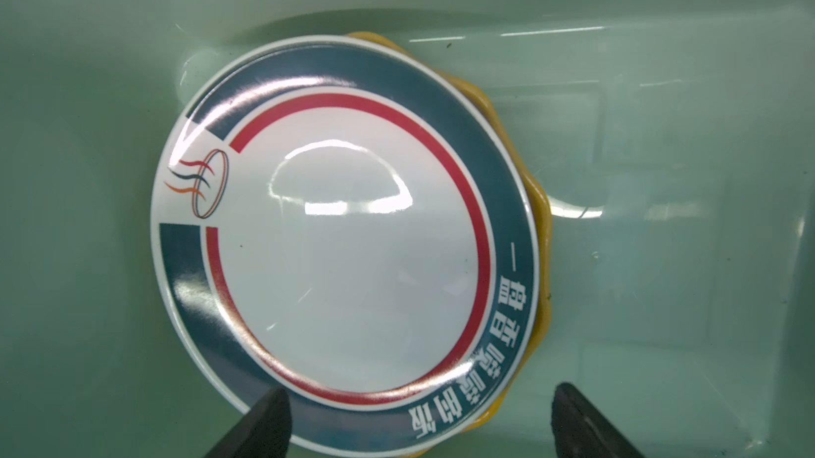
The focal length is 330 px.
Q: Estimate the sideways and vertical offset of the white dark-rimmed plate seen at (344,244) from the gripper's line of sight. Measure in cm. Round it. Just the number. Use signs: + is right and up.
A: -3, 1
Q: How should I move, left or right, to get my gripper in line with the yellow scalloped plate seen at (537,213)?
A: right
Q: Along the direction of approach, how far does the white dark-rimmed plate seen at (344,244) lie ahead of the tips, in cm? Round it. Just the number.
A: 6
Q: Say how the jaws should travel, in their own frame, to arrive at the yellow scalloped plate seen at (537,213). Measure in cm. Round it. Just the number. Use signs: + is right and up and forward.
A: 5, 3, 5
